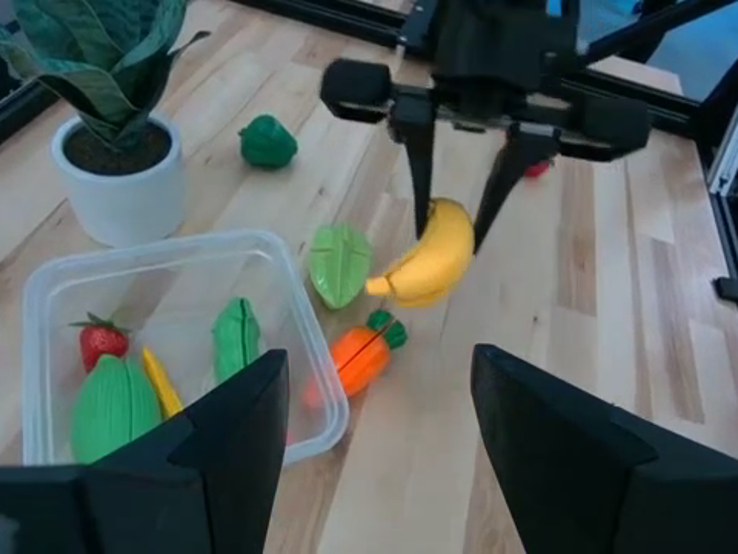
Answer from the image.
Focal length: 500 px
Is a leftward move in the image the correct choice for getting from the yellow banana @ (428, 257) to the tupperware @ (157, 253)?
yes

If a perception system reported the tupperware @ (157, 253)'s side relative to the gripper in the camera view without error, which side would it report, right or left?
left

